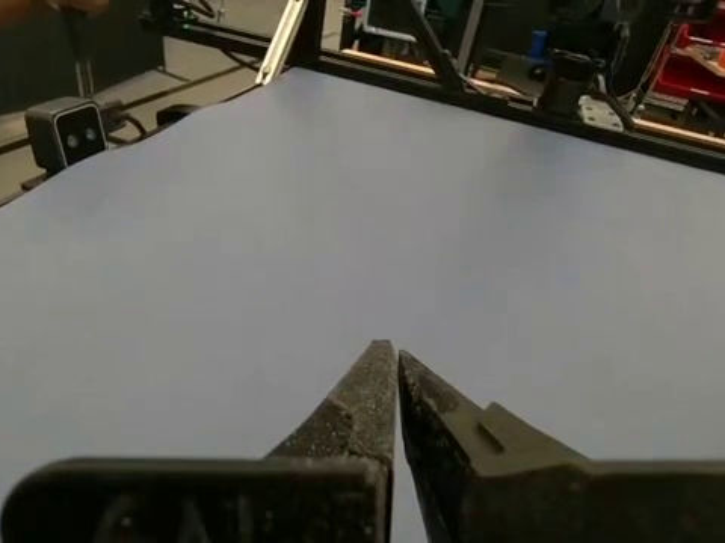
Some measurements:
[request] How far does the surface at (500, 447) lie from the point of view of this shot?
[reply] 61 mm
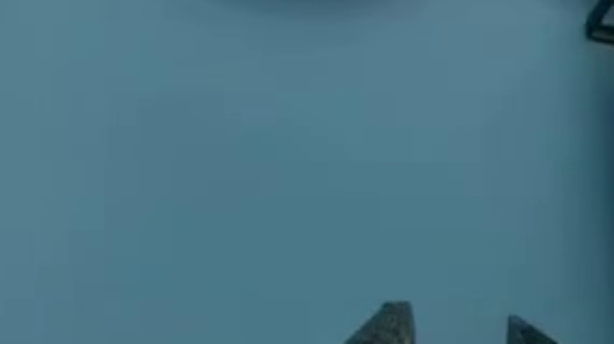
[request] How far does the surface at (210, 289) lie from the point of view of this shot?
[reply] 261 mm
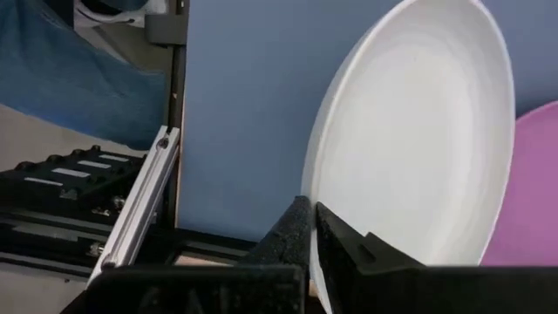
[request] How far does the surface at (244, 244) lie from the point of view of this shot?
[reply] 318 mm
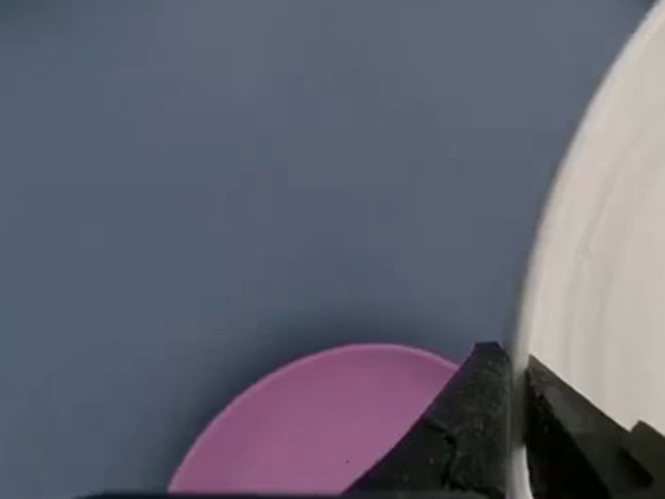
[request] How far does the surface at (134, 126) lie from the point of view of this shot?
[reply] 300 mm
